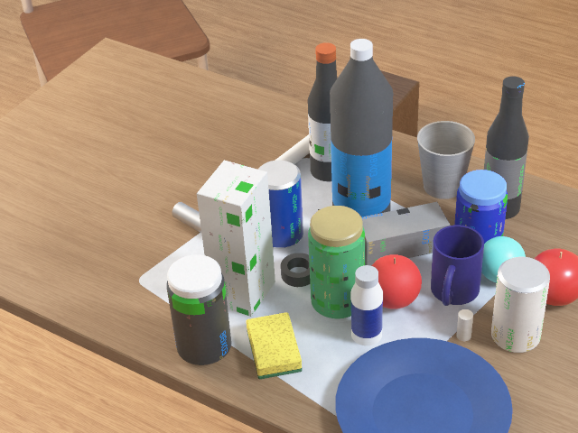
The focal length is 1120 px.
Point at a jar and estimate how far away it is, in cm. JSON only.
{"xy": [334, 259], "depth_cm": 147.2}
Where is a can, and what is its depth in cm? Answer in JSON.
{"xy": [284, 202], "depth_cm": 160.4}
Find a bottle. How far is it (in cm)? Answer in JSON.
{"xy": [321, 112], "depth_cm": 169.0}
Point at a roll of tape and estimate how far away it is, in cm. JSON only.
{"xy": [294, 262], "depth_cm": 163.0}
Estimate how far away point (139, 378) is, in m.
2.71
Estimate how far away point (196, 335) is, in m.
1.46
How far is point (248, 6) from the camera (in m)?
3.99
